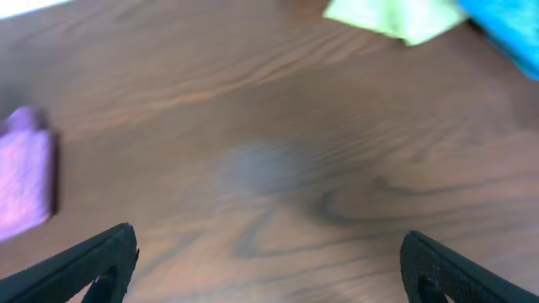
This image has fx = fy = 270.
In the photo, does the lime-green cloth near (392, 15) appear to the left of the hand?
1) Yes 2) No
2) No
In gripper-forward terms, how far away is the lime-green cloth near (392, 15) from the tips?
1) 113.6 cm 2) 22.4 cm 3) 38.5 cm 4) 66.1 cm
3) 38.5 cm
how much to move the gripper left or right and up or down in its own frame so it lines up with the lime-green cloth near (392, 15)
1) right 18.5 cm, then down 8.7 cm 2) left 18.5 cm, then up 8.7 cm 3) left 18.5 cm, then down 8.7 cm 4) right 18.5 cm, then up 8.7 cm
4) right 18.5 cm, then up 8.7 cm
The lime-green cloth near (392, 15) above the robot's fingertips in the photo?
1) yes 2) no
1) yes
